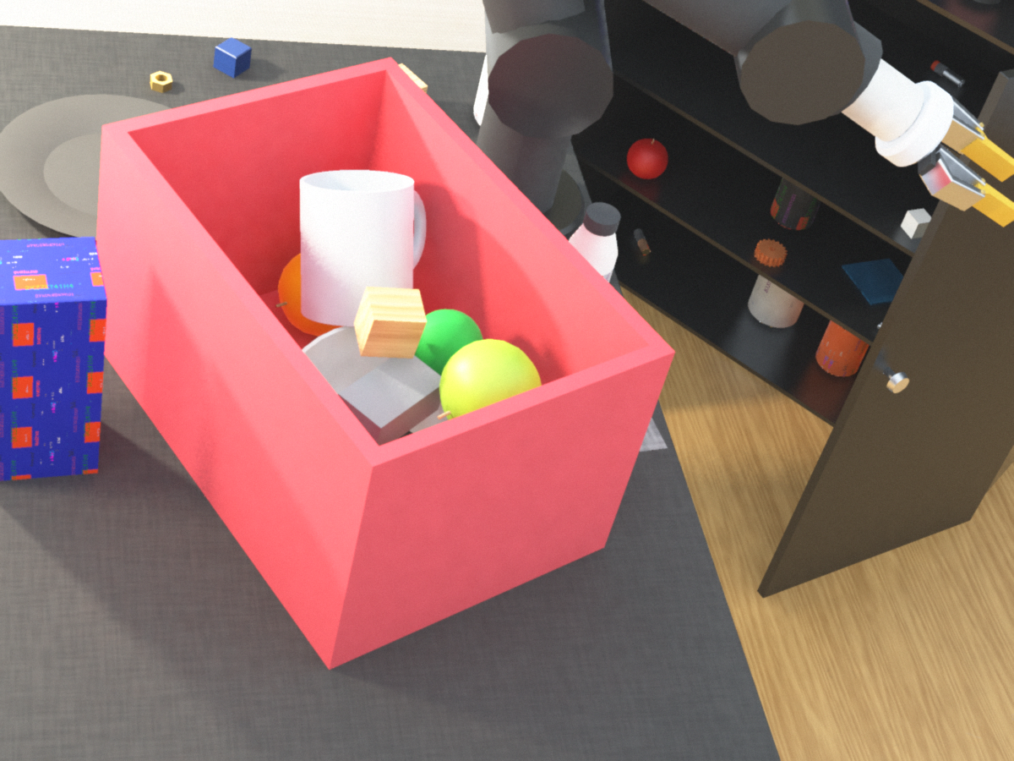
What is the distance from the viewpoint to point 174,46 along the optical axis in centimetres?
179.9

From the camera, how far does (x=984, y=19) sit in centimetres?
225.7

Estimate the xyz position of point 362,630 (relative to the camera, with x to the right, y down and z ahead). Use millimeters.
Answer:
(-104, 180, 1286)

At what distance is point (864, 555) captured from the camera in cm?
249.4

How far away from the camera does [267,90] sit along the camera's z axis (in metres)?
1.408

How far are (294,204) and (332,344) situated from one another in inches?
6.69

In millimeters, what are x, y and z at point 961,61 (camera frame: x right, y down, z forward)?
(640, -449, 2510)

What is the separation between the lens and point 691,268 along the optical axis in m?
2.889

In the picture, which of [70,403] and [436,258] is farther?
[436,258]

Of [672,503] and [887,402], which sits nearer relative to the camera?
[672,503]

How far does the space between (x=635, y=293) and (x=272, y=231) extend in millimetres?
1370

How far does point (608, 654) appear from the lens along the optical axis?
1357 millimetres

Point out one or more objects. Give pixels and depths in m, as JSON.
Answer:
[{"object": "mug", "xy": [356, 239], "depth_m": 1.368}]

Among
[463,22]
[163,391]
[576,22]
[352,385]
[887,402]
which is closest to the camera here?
[352,385]

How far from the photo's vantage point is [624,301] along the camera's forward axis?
51.62 inches

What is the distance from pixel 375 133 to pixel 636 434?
0.366 metres

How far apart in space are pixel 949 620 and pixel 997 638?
2.74 inches

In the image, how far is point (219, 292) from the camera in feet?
4.121
